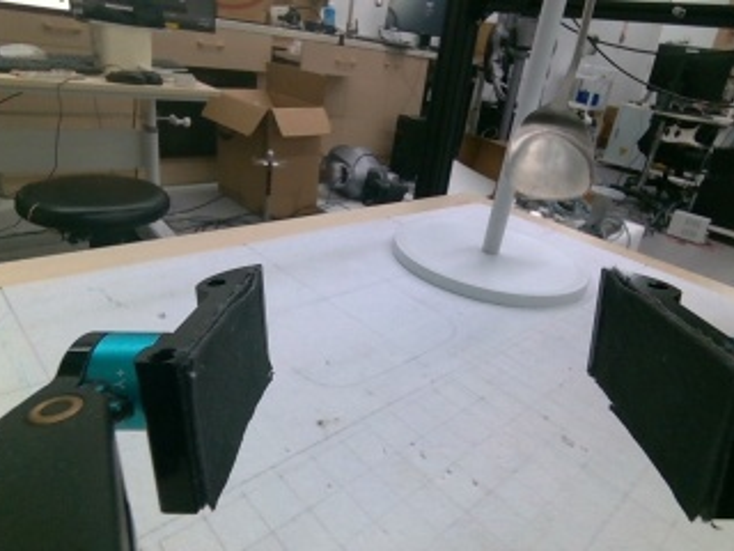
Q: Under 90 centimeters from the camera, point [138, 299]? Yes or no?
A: yes
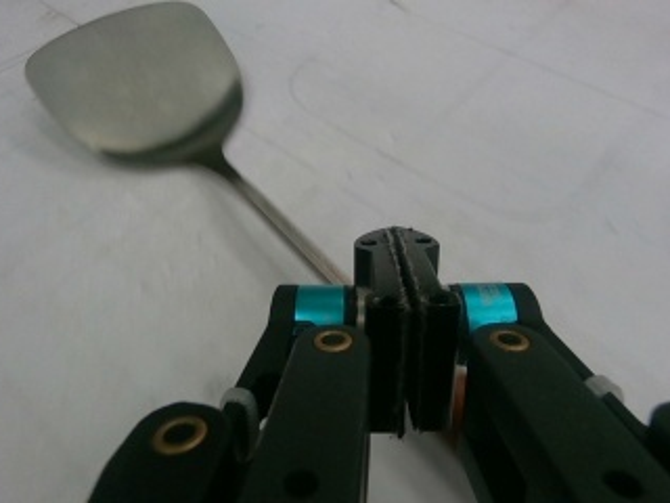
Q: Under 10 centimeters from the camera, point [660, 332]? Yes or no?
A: no
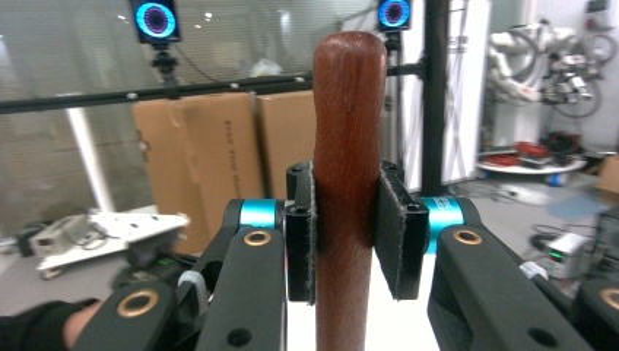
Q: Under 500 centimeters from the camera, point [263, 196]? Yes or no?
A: yes
